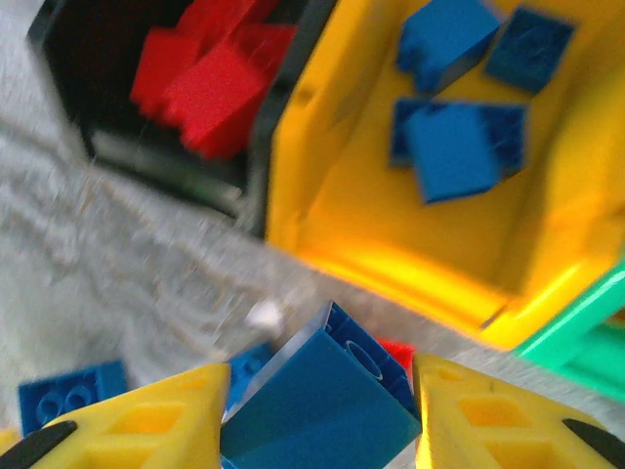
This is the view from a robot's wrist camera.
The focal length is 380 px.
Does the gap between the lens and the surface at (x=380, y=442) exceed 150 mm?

Nope.

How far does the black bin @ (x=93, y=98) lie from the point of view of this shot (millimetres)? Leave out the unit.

198

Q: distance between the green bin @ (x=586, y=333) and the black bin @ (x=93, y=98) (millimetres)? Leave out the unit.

253

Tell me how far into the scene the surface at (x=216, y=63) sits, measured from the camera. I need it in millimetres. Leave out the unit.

171

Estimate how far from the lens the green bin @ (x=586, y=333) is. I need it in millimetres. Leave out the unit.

146

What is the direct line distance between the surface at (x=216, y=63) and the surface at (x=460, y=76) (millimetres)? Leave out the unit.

130

